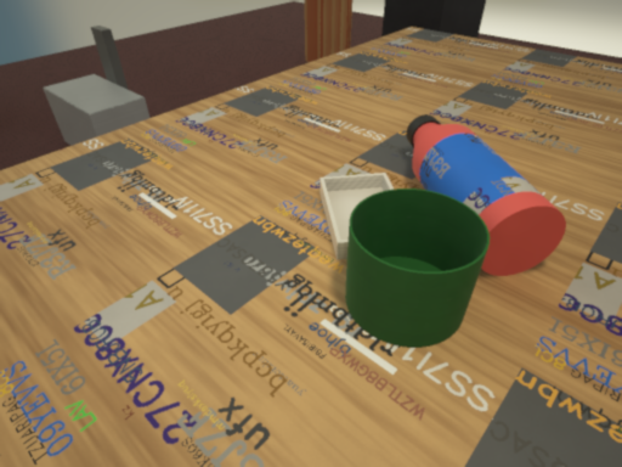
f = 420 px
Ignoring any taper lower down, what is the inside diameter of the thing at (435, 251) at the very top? 7.0 cm.
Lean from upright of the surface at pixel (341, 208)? 90 deg.
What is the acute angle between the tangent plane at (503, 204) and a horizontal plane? 30 deg.
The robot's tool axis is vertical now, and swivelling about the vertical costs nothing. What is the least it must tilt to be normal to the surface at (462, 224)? 90 deg.
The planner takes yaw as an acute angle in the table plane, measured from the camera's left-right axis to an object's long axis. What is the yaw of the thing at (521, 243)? 80 deg.
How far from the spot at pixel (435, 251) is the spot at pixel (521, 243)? 5.0 cm.
